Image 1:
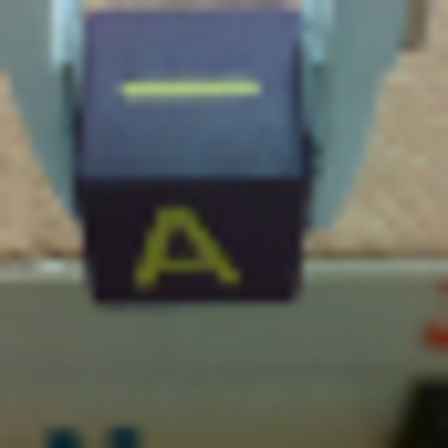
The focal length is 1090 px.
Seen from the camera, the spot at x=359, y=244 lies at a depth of 275 mm.
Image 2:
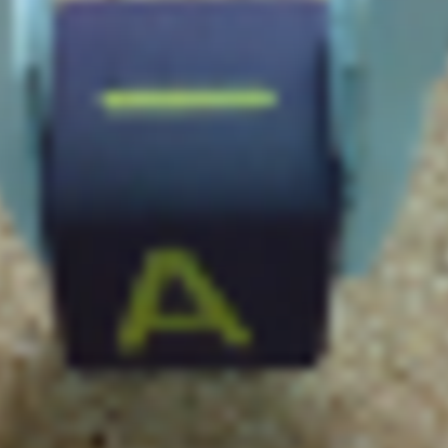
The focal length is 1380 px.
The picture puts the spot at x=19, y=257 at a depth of 235 mm.
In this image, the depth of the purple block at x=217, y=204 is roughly 184 mm.
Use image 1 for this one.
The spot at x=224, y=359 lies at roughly 291 mm from the camera.
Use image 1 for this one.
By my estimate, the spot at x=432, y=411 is 314 mm from the camera.
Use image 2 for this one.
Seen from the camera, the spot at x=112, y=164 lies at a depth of 184 mm.
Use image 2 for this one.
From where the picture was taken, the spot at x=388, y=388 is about 225 mm away.
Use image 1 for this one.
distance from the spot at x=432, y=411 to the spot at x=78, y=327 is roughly 107 mm
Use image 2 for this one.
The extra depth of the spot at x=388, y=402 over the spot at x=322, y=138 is 35 mm.
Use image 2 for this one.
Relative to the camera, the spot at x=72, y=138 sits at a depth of 185 mm.
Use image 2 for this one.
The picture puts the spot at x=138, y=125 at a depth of 186 mm.
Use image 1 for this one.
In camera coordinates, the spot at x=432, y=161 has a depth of 301 mm.
